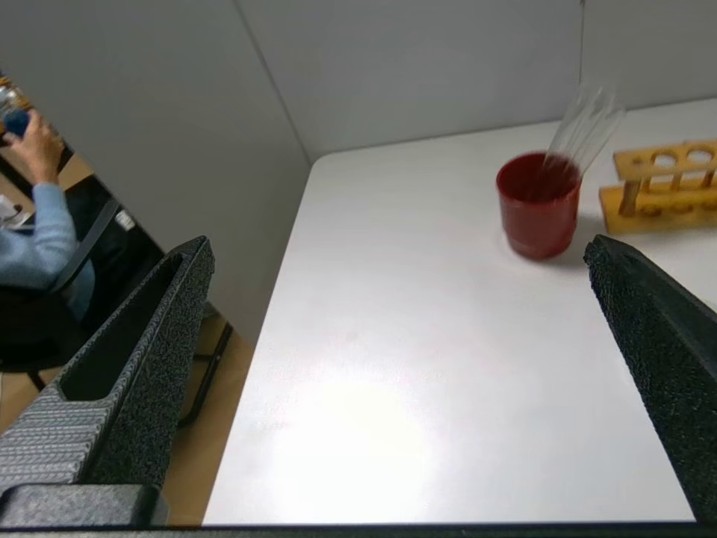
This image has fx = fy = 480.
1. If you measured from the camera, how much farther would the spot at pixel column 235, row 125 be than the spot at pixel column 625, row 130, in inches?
The spot at pixel column 235, row 125 is 6.5 inches farther back.
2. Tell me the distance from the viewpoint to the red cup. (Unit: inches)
Its depth is about 18.0 inches.
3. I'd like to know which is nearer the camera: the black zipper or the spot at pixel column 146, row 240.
I can't answer that: there isn't a black zipper in the photo.
